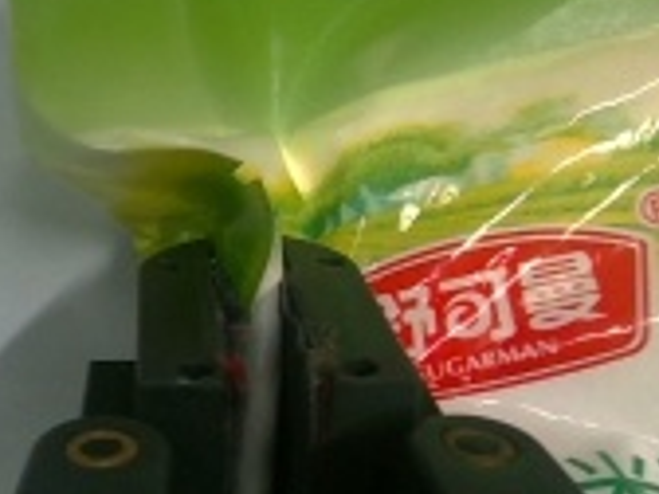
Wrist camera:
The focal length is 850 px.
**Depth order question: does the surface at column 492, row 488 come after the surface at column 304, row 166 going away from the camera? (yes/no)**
No

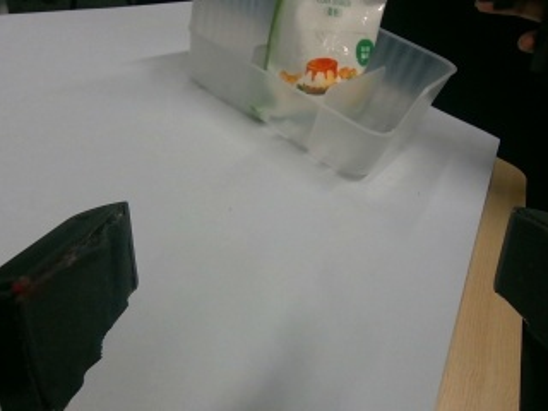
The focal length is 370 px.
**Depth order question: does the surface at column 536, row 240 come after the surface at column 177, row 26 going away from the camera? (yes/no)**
No

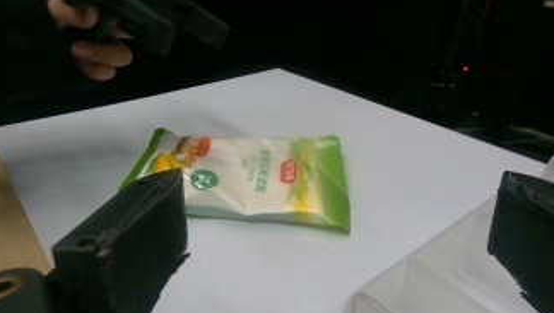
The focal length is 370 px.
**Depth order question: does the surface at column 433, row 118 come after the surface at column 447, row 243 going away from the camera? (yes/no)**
Yes

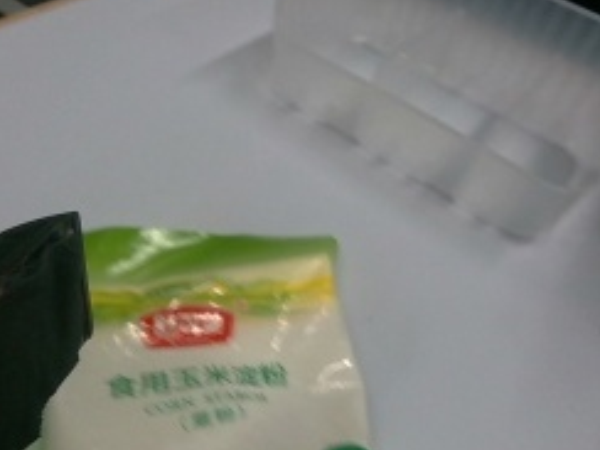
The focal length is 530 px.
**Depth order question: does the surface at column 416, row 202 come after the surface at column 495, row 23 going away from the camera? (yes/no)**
No

